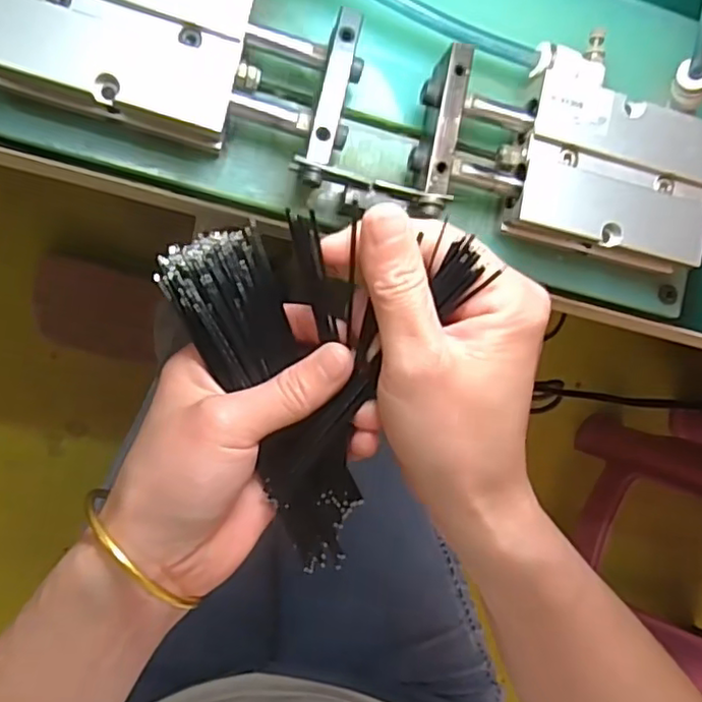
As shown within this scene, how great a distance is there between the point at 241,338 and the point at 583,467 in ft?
3.253

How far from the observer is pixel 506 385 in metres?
0.208

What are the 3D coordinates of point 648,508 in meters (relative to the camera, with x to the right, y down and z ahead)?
(0.569, 0.304, 1.216)

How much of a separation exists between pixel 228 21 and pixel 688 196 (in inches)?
6.87

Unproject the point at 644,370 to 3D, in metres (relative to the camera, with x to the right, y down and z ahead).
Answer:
(0.480, 0.036, 1.053)

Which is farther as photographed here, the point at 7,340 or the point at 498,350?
the point at 7,340

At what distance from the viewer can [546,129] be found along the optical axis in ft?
0.760

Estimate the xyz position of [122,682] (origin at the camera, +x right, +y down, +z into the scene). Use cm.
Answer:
(-8.9, 13.0, 24.1)

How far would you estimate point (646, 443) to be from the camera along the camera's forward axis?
0.962m

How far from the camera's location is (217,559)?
23.0 cm

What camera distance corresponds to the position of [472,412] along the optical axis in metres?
0.205

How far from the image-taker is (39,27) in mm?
197

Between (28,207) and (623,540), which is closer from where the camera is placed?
(28,207)

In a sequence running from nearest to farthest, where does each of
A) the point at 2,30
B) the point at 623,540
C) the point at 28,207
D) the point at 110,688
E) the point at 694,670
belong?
the point at 2,30, the point at 110,688, the point at 694,670, the point at 28,207, the point at 623,540

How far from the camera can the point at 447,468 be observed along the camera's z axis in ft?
0.680

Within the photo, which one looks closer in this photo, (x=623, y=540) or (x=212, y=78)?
(x=212, y=78)

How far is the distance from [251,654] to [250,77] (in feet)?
1.320

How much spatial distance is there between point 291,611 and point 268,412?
1.051 ft

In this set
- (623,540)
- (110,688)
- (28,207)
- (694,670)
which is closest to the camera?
(110,688)

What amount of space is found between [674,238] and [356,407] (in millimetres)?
133

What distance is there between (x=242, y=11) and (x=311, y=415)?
13.4cm

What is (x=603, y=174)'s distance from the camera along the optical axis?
0.237 meters

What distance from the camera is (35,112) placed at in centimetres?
21.4
